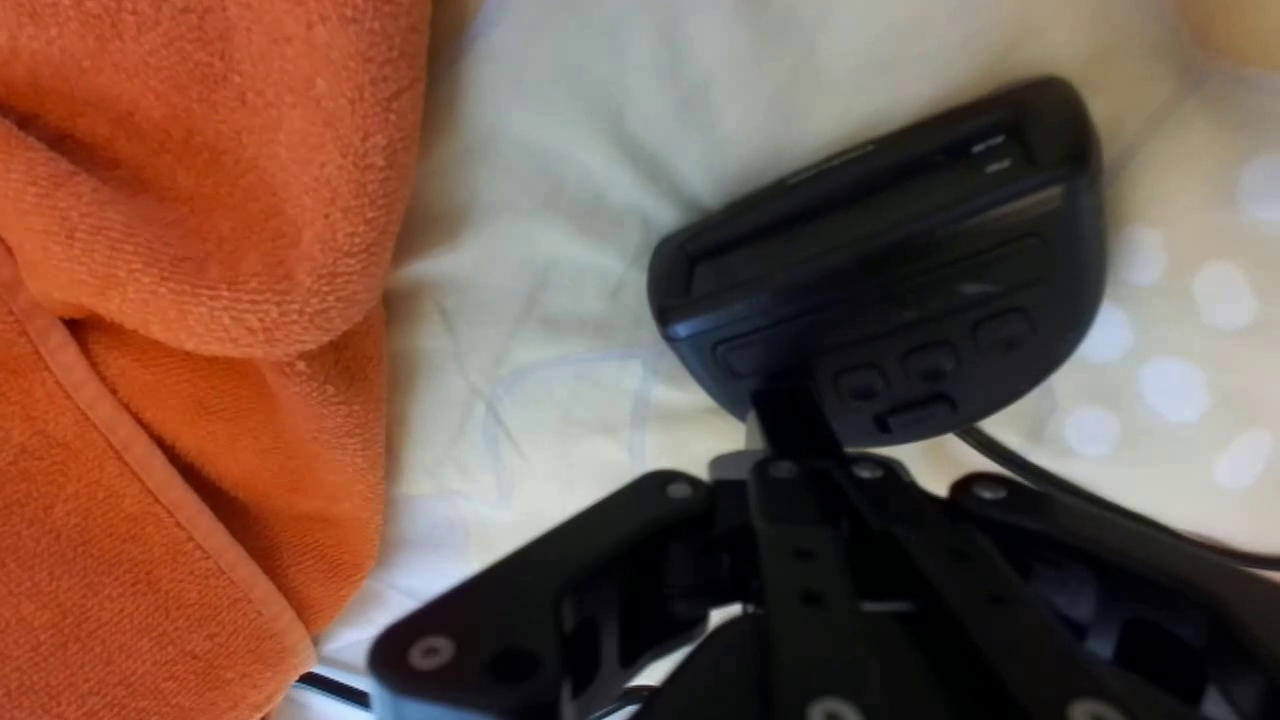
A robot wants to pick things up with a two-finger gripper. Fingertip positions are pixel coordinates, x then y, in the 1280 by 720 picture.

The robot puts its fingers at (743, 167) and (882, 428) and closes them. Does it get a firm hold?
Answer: Yes

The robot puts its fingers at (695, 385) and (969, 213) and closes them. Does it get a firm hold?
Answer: No

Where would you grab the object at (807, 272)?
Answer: [[931, 70], [1019, 407]]

